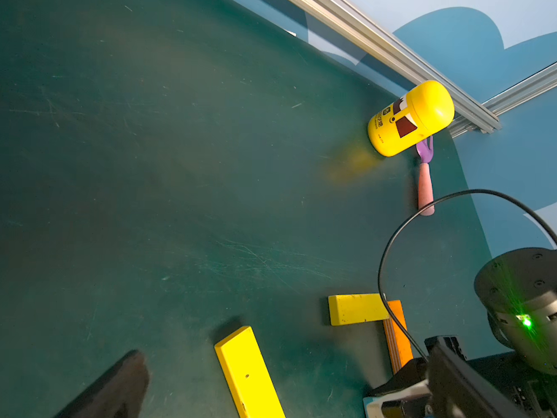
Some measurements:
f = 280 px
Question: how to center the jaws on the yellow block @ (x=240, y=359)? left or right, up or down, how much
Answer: left: 1 inch, then down: 5 inches

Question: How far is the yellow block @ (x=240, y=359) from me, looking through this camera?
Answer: 9 inches

